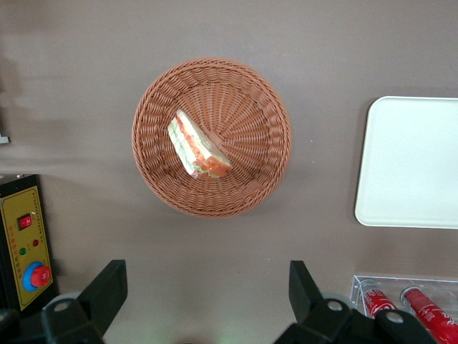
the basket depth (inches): 21
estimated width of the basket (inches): 11
